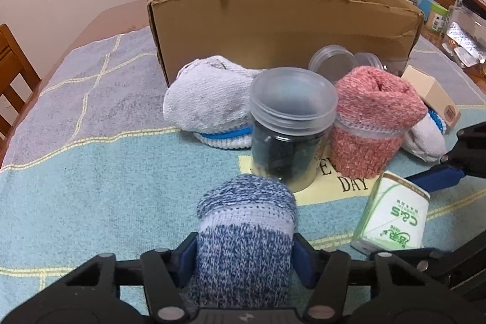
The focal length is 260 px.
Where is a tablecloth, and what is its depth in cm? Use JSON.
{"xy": [78, 169], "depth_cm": 19.7}
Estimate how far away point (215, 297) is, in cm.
11.1
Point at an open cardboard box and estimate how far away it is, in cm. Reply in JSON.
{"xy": [282, 26], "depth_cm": 20.4}
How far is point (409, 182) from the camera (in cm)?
15.8
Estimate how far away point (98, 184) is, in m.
0.19
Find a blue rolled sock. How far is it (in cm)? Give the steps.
Position in the image: (246, 234)
Edges: (197, 237), (292, 248)
Span in the image = √((292 - 197)² + (248 - 237)²) = 96 px
True span ≈ 4.9 cm
Distance from the camera = focal length · true span / span in the image = 260 · 4.9 / 96 = 13.3 cm
